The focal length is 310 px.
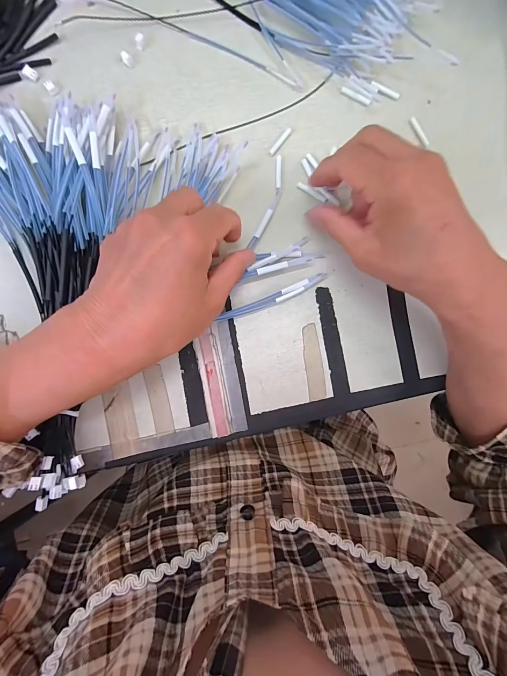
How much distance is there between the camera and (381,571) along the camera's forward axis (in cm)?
19.3

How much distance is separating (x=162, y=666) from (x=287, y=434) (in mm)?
169

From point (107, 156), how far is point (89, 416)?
19.7 centimetres

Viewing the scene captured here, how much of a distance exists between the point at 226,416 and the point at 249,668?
14.0 cm

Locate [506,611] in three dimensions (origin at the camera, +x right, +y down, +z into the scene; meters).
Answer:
(0.126, 0.137, 0.156)

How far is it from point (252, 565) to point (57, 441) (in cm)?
15.1

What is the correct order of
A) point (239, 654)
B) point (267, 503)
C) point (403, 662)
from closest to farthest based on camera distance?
point (403, 662) → point (239, 654) → point (267, 503)

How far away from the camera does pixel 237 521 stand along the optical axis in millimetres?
207

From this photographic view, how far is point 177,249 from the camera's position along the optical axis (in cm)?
16.5

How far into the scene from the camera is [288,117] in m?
0.253

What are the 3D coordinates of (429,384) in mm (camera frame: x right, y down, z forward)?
(148, 39, 262)

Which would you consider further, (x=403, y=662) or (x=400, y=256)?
(x=400, y=256)

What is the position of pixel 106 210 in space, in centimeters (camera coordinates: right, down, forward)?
(-10.7, -9.2, 22.5)

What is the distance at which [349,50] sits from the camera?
0.812 feet

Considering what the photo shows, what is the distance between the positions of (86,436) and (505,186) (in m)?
0.405

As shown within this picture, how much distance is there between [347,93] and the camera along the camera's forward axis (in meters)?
0.255

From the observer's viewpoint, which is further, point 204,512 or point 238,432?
point 238,432

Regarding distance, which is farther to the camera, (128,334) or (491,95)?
(491,95)

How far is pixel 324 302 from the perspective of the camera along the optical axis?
25.7 centimetres

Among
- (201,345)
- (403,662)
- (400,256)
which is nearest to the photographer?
(403,662)

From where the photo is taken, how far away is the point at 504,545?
216 millimetres

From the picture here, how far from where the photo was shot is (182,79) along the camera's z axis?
0.248 metres

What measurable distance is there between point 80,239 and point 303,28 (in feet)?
0.792
